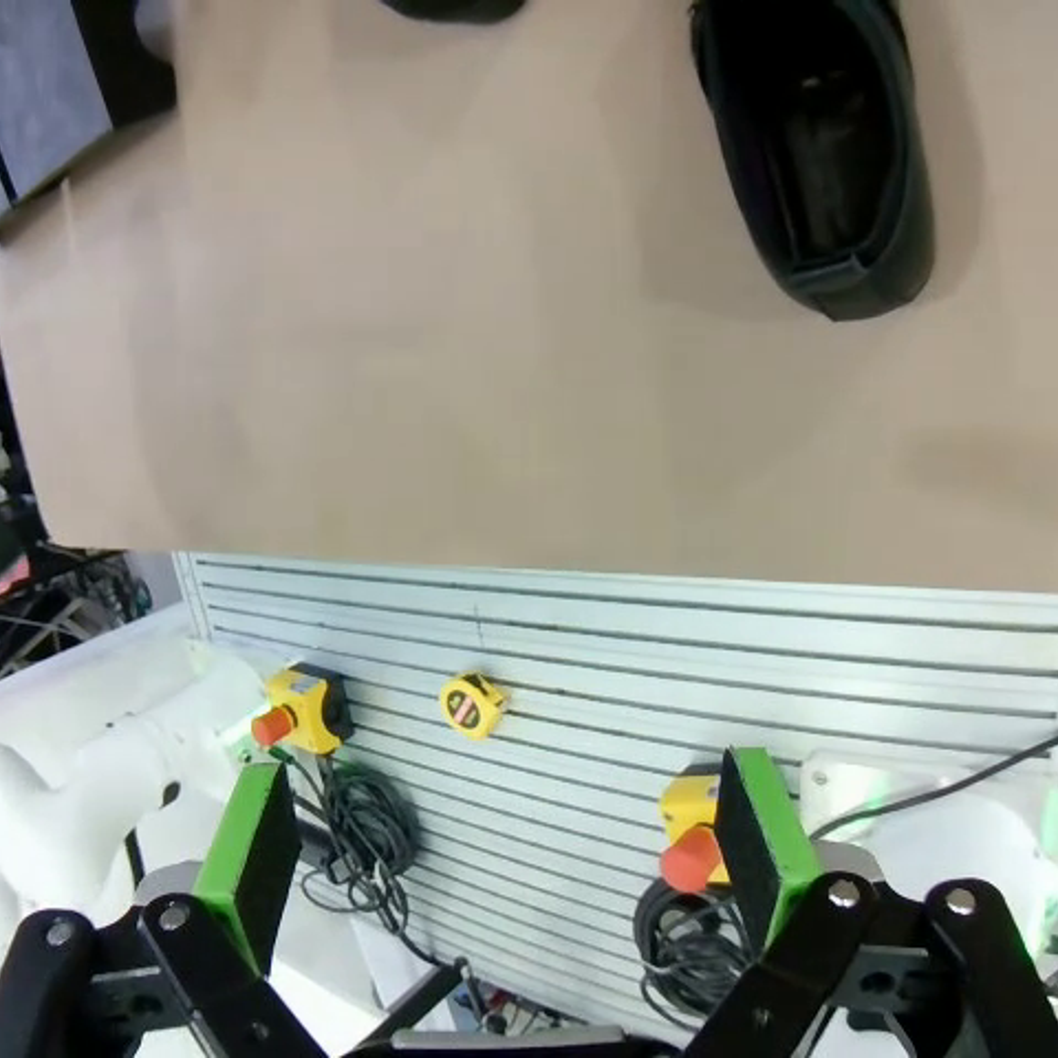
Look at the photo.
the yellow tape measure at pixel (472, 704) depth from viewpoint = 72 cm
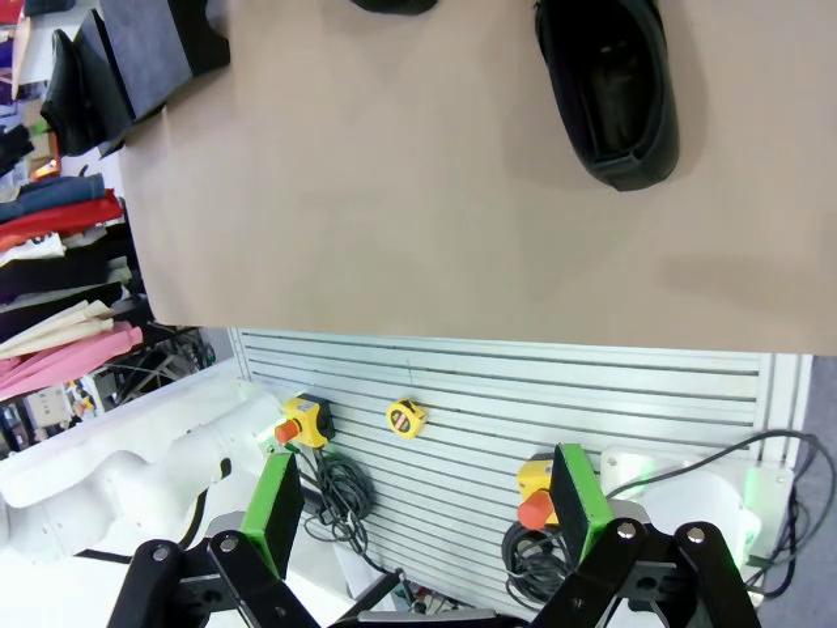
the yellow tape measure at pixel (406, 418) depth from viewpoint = 72 cm
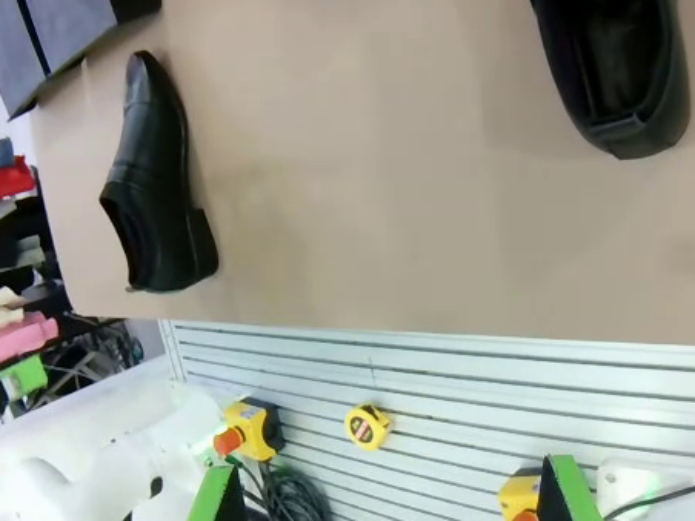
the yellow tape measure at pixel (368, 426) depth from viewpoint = 72 cm
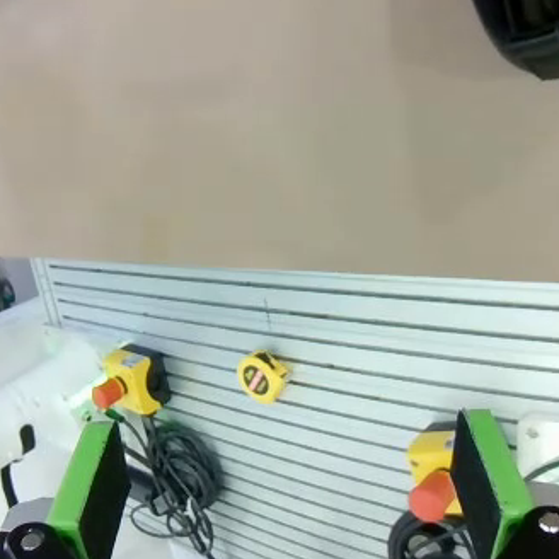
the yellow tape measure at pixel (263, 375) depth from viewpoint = 72 cm
